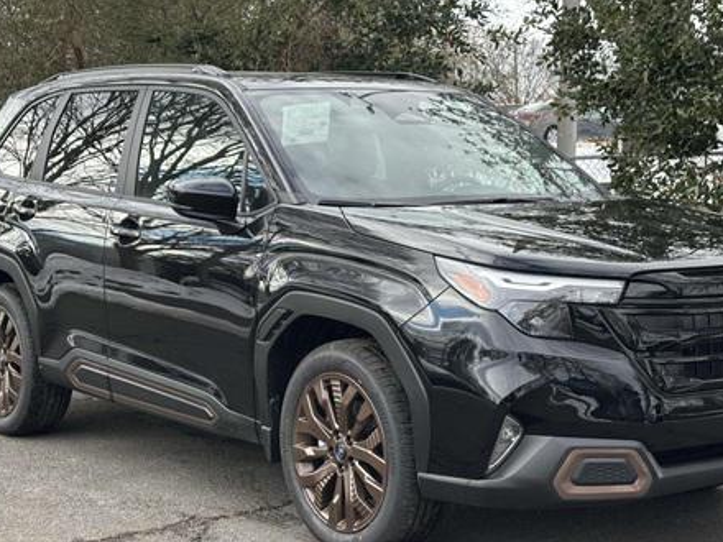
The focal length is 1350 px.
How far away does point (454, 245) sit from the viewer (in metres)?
4.60

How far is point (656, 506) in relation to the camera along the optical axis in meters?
5.66

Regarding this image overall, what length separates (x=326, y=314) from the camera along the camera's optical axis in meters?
4.89

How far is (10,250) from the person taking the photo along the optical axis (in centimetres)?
682

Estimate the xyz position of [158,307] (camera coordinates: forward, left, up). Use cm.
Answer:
(577, 86, -16)

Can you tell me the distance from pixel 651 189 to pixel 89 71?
454 centimetres

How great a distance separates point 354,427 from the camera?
16.0ft

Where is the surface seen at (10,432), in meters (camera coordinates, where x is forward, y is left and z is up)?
(7.02, 1.82, -0.84)

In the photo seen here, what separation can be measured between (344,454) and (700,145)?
569 cm

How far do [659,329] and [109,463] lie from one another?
312cm

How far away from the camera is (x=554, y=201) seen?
18.6 ft

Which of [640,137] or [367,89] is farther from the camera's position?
[640,137]

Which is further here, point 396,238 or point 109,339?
point 109,339

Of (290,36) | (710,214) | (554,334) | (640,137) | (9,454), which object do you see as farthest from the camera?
(290,36)

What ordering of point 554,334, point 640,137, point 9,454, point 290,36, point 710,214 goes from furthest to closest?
point 290,36 > point 640,137 > point 9,454 > point 710,214 > point 554,334

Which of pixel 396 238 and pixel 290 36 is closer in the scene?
pixel 396 238

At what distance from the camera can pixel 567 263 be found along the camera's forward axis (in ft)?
14.5

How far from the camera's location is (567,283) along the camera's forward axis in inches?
173

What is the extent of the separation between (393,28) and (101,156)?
6.30m

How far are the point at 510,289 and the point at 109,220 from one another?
7.80 feet

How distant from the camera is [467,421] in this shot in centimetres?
441

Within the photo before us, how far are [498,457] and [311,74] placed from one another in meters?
2.56

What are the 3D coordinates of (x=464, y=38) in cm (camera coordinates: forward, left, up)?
(1264, -96, 217)
